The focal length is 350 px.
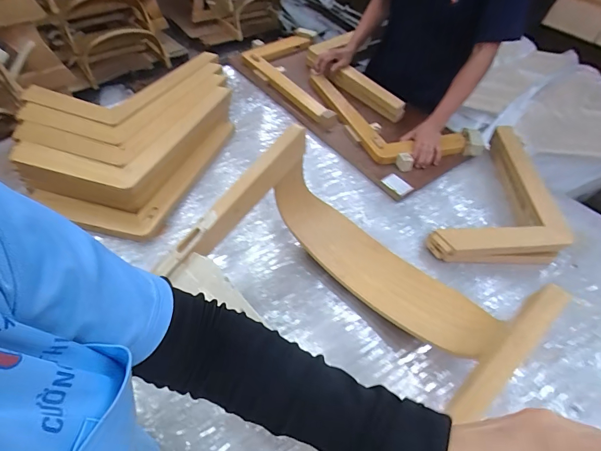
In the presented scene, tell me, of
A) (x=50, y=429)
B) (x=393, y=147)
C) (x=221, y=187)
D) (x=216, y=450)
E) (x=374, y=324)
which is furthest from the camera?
(x=393, y=147)

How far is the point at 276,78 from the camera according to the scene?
1.254 m

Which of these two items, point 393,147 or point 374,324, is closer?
point 374,324

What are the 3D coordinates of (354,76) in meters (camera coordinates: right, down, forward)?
(0.200, -0.553, 1.315)

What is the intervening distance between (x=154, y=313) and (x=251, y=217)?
0.636m

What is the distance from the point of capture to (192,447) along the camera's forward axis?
585 millimetres

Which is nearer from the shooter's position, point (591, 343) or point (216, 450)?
point (216, 450)

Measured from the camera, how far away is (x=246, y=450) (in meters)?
0.583

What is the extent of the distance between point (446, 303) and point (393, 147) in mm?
509

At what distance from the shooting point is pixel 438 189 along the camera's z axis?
3.301ft

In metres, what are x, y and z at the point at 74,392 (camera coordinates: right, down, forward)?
(-0.120, 0.088, 0.187)

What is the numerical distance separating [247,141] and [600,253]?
100.3 centimetres

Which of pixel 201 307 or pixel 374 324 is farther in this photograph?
pixel 374 324

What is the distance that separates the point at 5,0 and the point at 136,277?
149.4cm

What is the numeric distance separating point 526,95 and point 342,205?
1795 millimetres

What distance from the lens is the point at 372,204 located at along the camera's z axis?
3.115 ft

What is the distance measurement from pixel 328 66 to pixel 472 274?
917mm

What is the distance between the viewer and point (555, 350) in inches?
29.44

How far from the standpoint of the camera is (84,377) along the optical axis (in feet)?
0.643

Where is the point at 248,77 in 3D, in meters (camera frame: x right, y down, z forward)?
(-0.198, -0.558, 1.336)

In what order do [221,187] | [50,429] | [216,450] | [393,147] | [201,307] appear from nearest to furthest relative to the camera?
[50,429] → [201,307] → [216,450] → [221,187] → [393,147]

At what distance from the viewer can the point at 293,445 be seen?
583 millimetres

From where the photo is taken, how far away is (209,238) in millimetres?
642
